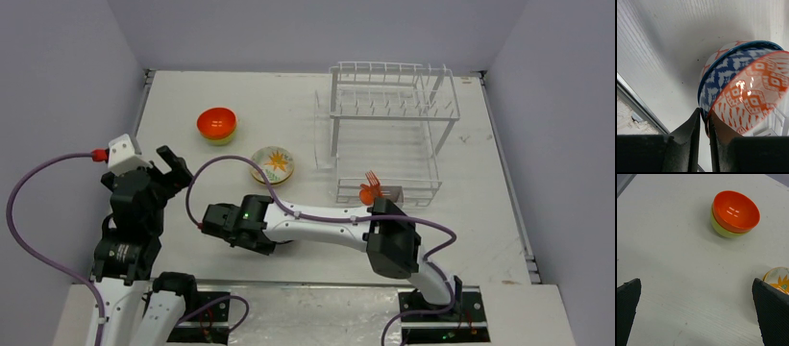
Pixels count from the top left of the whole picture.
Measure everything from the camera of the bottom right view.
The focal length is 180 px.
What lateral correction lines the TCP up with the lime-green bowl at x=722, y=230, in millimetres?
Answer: Right by 51 millimetres
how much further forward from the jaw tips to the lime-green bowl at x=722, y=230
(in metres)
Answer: 0.248 metres
